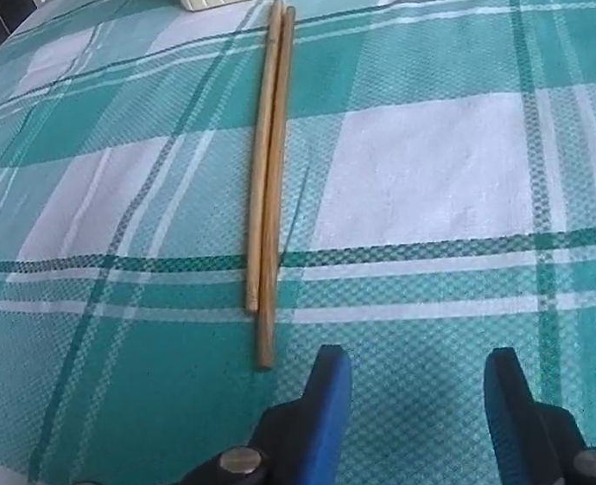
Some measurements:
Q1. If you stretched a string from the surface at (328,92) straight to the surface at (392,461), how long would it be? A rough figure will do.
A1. Roughly 17 centimetres

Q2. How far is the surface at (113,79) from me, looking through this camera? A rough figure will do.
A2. Roughly 35 centimetres

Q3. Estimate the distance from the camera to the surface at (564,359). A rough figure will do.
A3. Roughly 13 centimetres

